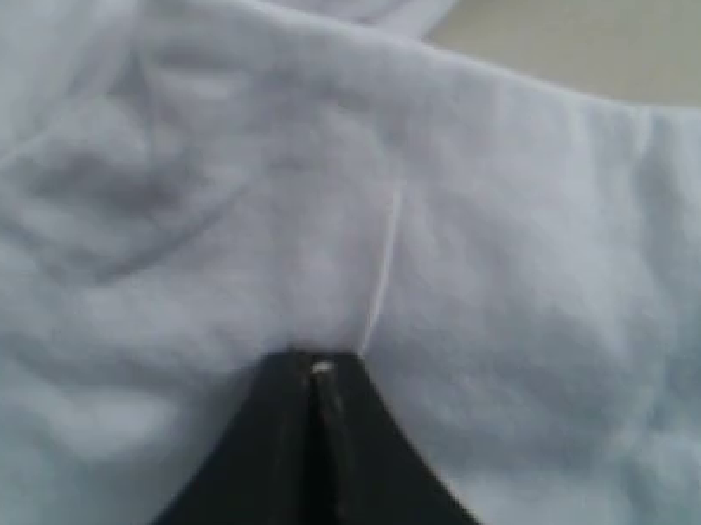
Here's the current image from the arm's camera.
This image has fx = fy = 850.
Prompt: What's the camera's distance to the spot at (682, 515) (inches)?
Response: 5.1 inches

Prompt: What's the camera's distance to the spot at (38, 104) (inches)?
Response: 4.8 inches

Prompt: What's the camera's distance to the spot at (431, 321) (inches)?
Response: 4.8 inches

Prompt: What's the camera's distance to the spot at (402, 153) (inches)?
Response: 5.0 inches

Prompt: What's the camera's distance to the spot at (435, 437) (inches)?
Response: 4.9 inches

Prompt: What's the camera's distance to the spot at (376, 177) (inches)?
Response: 5.0 inches

